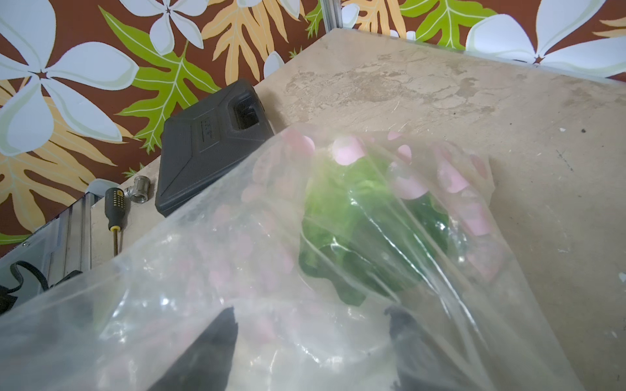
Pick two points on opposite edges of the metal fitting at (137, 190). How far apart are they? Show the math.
True size ≈ 4.9 cm
Edge pixels: (135, 202), (140, 175)
Size in the image = √((140 - 135)² + (202 - 175)²) = 27 px
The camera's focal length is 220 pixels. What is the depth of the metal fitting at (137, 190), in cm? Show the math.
Distance from the camera = focal length · true size / size in the image = 220 · 4.9 / 27 = 39.9 cm
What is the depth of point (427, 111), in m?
0.339
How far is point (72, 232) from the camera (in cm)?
42.9
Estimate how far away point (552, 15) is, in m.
0.312
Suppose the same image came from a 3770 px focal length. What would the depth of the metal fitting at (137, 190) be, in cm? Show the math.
Distance from the camera = focal length · true size / size in the image = 3770 · 4.9 / 27 = 684.2 cm
